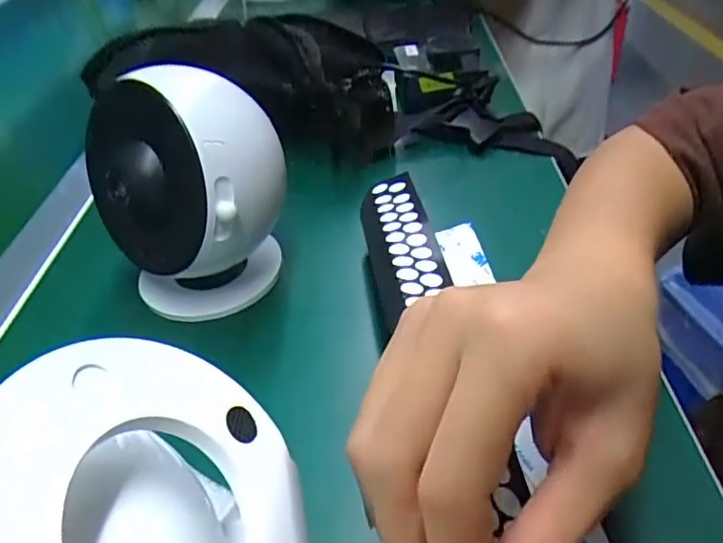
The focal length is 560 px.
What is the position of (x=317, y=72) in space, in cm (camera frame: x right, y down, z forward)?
(-3.0, -13.6, 38.3)

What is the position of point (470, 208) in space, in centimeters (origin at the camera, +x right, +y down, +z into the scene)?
(8.5, -4.9, 44.4)

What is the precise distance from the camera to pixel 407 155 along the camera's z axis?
0.431m

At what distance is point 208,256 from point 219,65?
0.804ft

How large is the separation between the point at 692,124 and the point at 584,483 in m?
0.221

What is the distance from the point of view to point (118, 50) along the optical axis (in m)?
0.464

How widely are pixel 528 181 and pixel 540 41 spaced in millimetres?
441

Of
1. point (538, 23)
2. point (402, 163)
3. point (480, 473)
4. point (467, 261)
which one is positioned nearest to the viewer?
point (480, 473)

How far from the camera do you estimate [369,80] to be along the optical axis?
43.0 cm

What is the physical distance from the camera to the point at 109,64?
472mm

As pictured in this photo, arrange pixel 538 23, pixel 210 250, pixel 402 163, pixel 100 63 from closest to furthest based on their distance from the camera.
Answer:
1. pixel 210 250
2. pixel 402 163
3. pixel 100 63
4. pixel 538 23

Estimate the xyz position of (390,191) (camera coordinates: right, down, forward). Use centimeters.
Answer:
(1.7, -4.6, 32.2)

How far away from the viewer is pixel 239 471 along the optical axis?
140 mm

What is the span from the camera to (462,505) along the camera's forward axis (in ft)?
0.393

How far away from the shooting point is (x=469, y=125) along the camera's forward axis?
0.435m

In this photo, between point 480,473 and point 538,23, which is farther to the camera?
point 538,23

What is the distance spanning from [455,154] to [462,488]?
1.084 ft

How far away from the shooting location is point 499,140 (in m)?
0.427

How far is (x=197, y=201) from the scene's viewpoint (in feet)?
0.860

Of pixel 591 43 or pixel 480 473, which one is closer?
pixel 480 473

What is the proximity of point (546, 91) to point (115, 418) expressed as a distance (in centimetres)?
78.9

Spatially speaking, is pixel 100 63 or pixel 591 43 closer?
pixel 100 63
